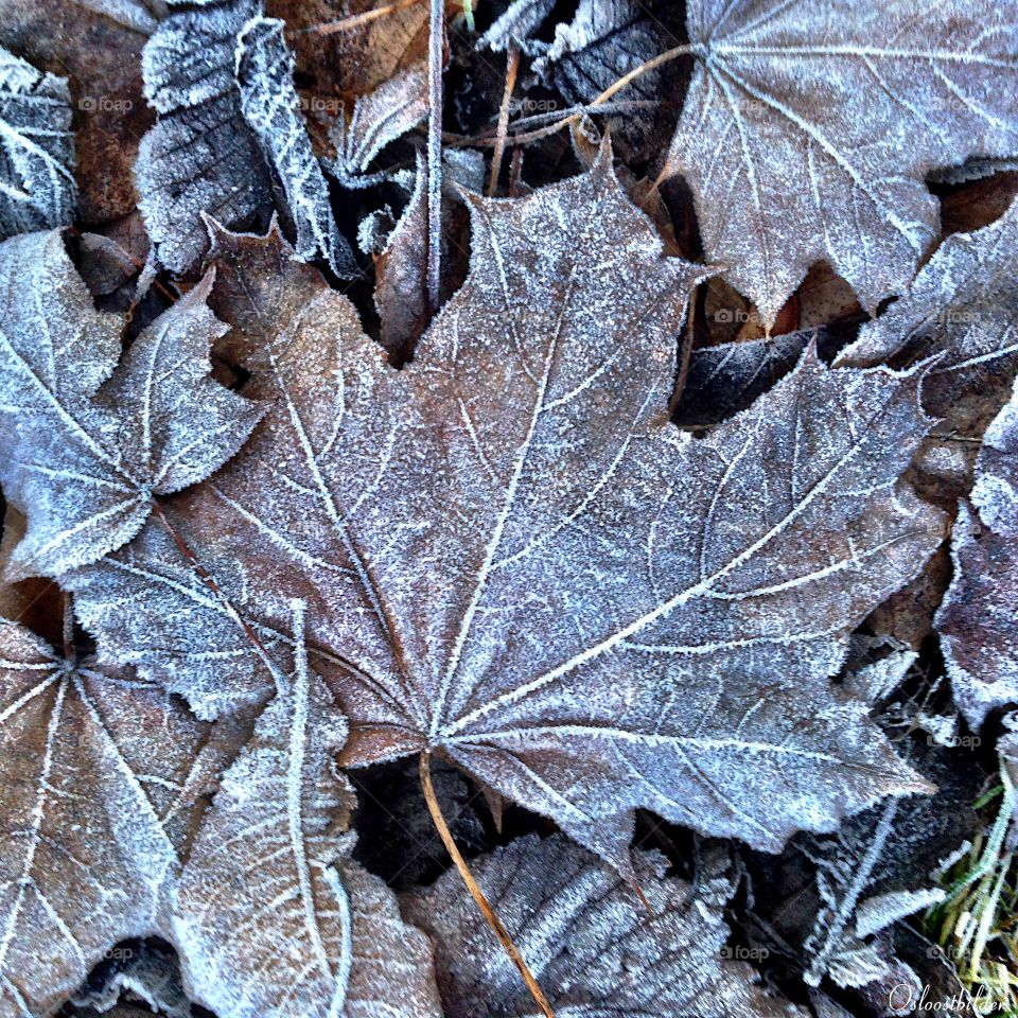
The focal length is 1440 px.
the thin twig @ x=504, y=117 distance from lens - 25.5 cm
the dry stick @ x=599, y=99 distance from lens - 25.4 cm
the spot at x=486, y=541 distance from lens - 23.2 cm
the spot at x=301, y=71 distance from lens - 25.1 cm
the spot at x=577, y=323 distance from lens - 22.9 cm
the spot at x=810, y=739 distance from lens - 23.2 cm
